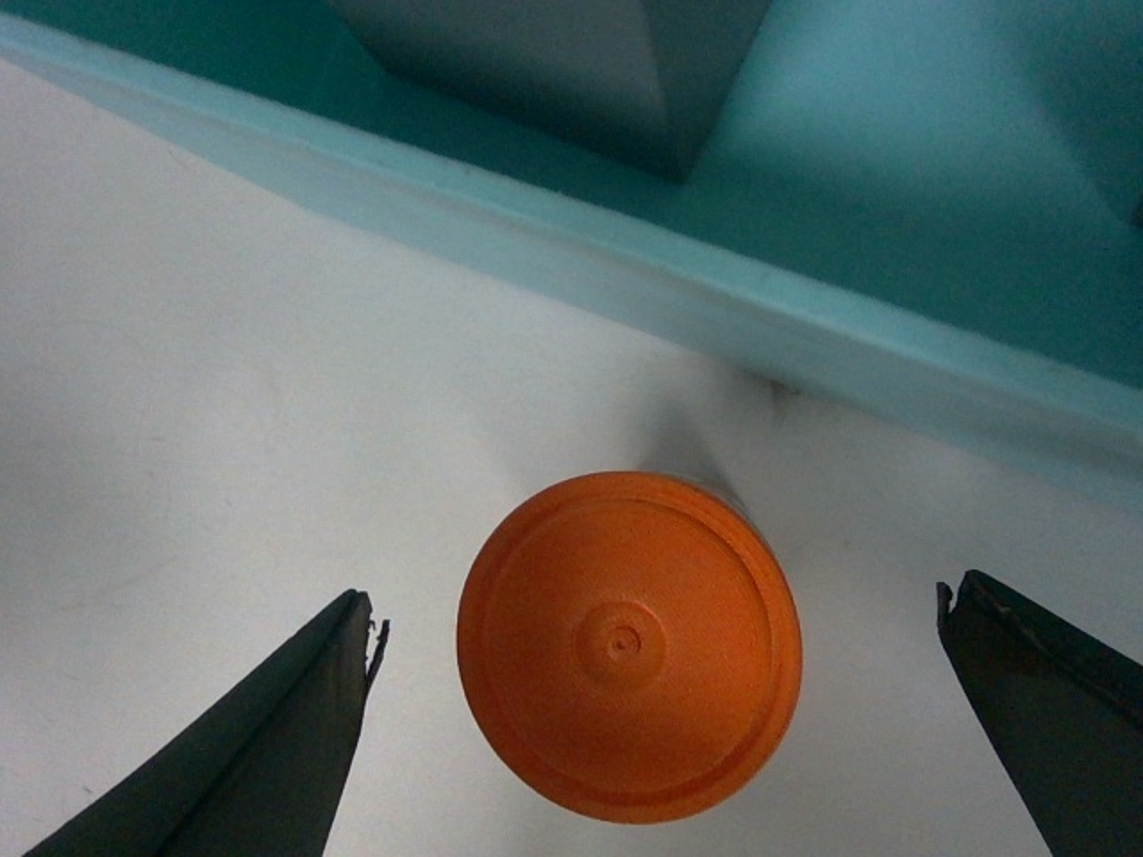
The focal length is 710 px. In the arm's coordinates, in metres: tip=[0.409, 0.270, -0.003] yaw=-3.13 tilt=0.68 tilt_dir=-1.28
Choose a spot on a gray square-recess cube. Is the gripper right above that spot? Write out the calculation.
Gray square-recess cube: at (629, 79)
Going straight down, the gripper lands at: (628, 596)
Gap right in the picture: about -0.003 m
Gap up in the picture: about 0.093 m
Picture right, in the arm's axes = (cos(yaw), sin(yaw)) = (cos(-3.13), sin(-3.13)) = (-1.000, -0.012)
Picture up, in the arm's axes = (-sin(yaw), cos(yaw)) = (0.012, -1.000)
Move = gap right * picture right + gap up * picture up = -0.003 * (-1.000, -0.012) + 0.093 * (0.012, -1.000) = (0.004, -0.093) m
Goal = tip + move = (0.409, 0.270) + (0.004, -0.093) = (0.413, 0.177) m
Length of the move = sqrt(0.004^2 + (-0.093)^2) = 0.093 m
Lined up (within 0.02 m)? 0.093 >= 0.02, so no
